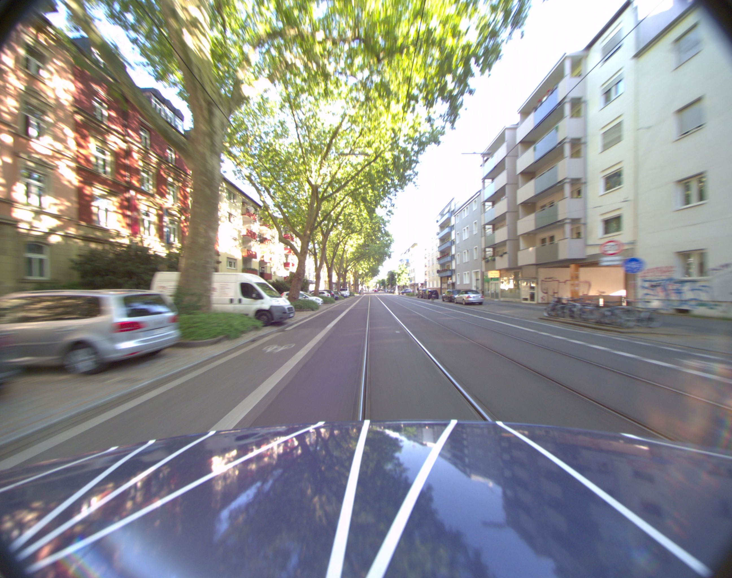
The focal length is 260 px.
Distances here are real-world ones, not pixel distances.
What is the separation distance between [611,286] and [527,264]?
8.26m

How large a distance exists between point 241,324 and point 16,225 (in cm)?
1249

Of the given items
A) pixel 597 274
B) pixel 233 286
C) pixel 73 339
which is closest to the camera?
pixel 73 339

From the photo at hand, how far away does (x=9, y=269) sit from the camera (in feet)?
38.4

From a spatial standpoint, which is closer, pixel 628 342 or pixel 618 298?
pixel 628 342

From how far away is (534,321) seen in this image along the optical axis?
1355 cm

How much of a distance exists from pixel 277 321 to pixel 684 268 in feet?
64.4

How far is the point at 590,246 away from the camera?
17.5 metres

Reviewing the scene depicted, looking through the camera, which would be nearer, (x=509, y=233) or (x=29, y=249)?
(x=29, y=249)

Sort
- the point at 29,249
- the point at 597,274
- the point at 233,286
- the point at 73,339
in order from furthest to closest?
the point at 597,274 > the point at 29,249 > the point at 233,286 > the point at 73,339

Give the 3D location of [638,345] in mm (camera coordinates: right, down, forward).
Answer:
(8266, 1618, 7838)

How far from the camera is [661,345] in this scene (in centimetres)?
784

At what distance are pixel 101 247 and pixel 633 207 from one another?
32139 mm

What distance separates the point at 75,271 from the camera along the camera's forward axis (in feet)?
45.0

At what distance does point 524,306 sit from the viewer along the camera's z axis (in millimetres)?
21766

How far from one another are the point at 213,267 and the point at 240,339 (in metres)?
2.90

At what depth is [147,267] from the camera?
15.6 metres

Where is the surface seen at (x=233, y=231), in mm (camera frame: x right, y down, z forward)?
(-16688, -7594, 32142)

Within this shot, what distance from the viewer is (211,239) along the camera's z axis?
9.05 m

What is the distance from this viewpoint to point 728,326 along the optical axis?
10.1 meters

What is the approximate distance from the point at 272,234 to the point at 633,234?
44.4 metres

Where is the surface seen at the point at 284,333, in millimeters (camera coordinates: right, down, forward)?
(-3518, 1760, 10952)

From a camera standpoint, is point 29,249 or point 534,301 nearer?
point 29,249
